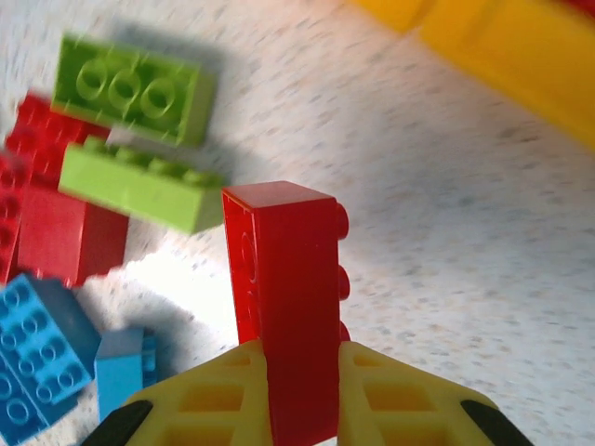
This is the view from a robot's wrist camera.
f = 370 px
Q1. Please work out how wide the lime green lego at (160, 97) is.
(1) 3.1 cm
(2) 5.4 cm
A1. 1

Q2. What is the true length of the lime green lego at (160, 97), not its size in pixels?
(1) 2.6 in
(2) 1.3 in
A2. 1

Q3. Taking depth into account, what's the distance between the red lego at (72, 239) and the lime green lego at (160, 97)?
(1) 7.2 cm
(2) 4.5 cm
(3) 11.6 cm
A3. 1

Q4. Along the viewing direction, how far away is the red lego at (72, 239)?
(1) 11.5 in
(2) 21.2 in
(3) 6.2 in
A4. 3

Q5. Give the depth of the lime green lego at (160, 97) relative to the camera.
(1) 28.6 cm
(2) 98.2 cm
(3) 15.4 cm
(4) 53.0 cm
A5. 3

